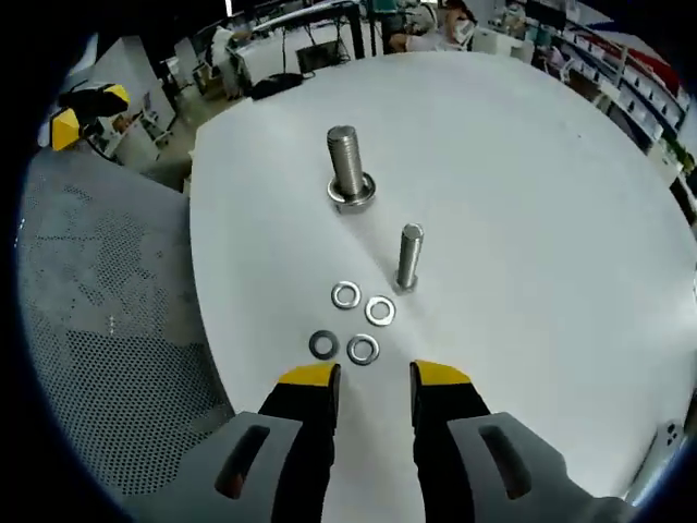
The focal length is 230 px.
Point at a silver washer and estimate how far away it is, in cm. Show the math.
Pixel: (376, 300)
Edges: (380, 295), (380, 326)
Span in the image = 326 - 295 = 31 px
Physical span ≈ 1.9 cm
Distance = focal length * physical span / span in the image = 230 * 1.9 / 31 = 14.1 cm
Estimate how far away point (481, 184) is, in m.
0.183
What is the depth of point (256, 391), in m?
0.123
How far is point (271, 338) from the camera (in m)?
0.139
